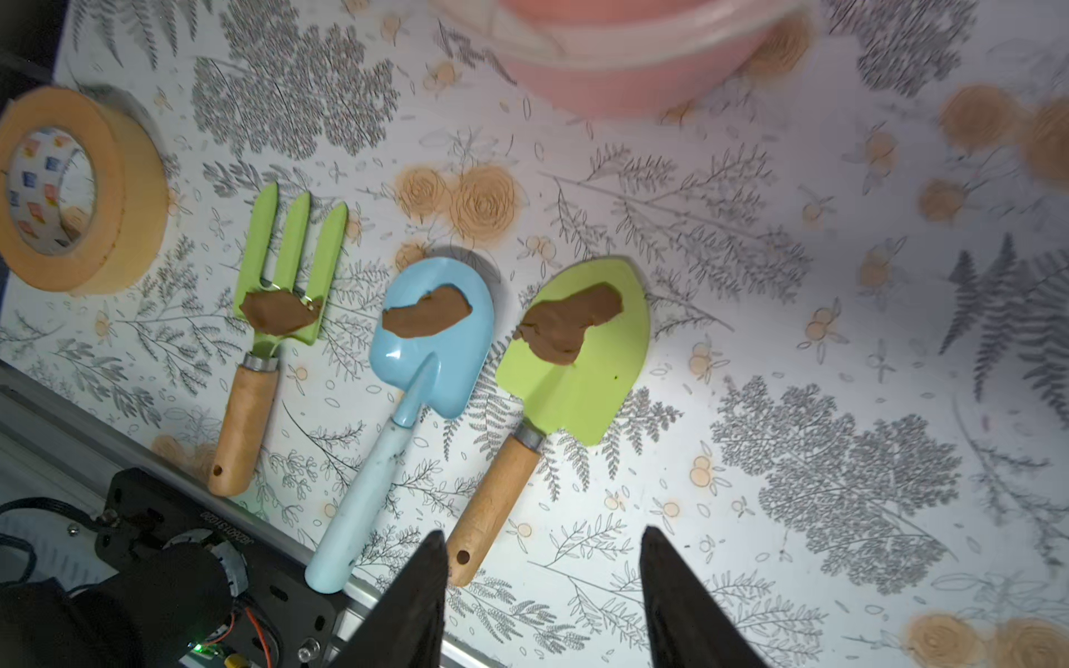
[request] Estimate depth: the hand trowel at (573, 395). [mm] Digits only.
[reply] 212
[request] Give the true size of the wooden handle at (254, 386) along its longest axis. [mm] Digits only.
[reply] 77
